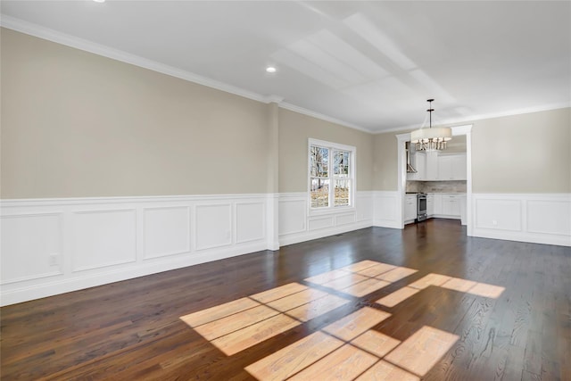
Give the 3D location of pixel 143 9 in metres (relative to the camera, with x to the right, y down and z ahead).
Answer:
(-1.27, -1.62, 2.54)

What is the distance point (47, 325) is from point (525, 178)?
7.72 meters

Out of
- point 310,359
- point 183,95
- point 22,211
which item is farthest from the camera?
point 183,95

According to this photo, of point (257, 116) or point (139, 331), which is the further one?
point (257, 116)

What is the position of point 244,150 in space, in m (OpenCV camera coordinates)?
(-0.68, -0.67, 4.75)

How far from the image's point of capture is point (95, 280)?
3.20 meters

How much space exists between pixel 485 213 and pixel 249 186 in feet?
17.0

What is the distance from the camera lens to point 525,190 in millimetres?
5762

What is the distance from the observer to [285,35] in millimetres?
2934

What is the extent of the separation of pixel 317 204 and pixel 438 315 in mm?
3974

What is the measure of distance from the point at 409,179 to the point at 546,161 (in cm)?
402

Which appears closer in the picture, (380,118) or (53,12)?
(53,12)

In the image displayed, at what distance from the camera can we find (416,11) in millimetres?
2516

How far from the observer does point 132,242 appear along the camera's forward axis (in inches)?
137

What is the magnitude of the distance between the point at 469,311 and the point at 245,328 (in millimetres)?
1993

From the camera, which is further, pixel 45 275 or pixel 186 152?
pixel 186 152

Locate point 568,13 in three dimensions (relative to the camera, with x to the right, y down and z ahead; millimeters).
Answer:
(2519, -1571, 2537)

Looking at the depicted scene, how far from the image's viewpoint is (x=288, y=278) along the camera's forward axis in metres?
3.49

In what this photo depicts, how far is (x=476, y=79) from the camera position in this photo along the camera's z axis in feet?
13.5

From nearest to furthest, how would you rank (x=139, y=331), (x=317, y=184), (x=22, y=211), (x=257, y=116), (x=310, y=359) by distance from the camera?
(x=310, y=359) < (x=139, y=331) < (x=22, y=211) < (x=257, y=116) < (x=317, y=184)

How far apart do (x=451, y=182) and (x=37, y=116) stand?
11.0 m

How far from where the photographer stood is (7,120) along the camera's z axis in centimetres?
270

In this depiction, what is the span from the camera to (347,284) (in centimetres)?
330
